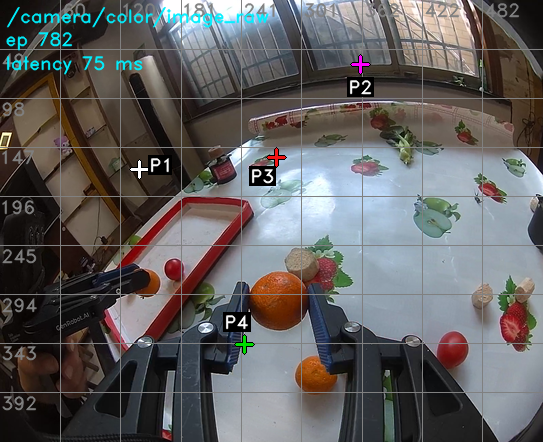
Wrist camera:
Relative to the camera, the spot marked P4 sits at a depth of 19.8 centimeters.
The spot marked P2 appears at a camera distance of 99.0 centimeters.
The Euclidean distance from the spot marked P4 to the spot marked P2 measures 162.0 centimeters.
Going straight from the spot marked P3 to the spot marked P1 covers 193.0 centimeters.
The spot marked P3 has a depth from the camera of 52.8 centimeters.
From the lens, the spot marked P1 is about 174.9 centimeters away.
